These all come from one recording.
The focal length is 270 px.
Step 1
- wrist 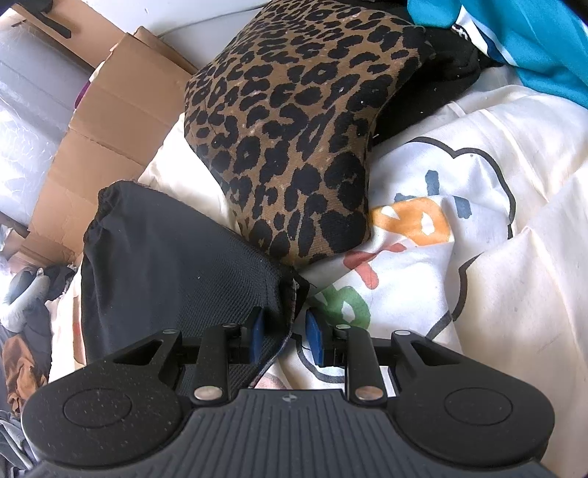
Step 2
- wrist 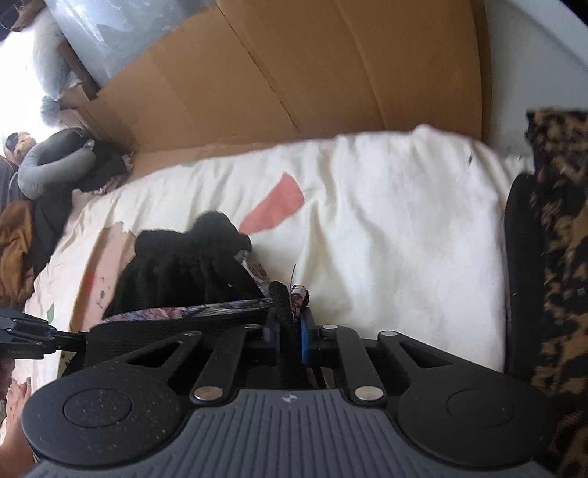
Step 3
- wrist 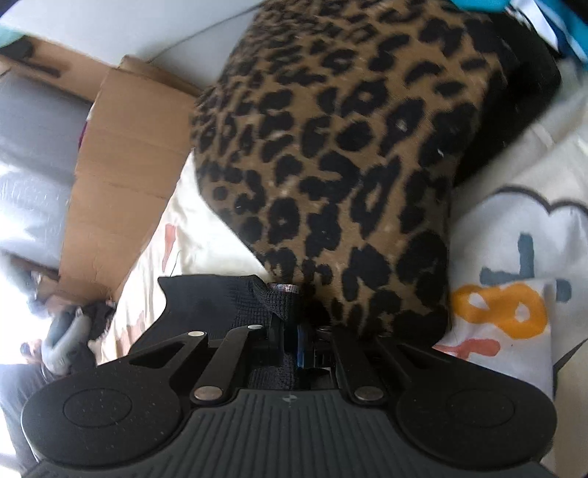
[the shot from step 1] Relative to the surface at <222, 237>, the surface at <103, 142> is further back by 24 centimeters.
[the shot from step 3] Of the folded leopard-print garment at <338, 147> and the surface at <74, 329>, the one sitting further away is the surface at <74, 329>.
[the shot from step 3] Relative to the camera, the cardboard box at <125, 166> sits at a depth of 40 centimeters.
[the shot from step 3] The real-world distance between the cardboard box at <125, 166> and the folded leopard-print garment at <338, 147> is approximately 43 centimeters.
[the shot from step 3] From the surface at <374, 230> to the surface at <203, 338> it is 8 centimeters.
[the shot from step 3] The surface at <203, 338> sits 8 centimeters from the camera.
